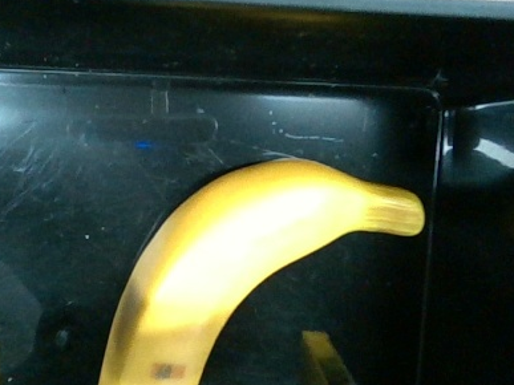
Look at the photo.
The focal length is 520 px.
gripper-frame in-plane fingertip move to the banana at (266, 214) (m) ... 0.039 to the right and 0.045 up
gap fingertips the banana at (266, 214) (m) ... 0.061
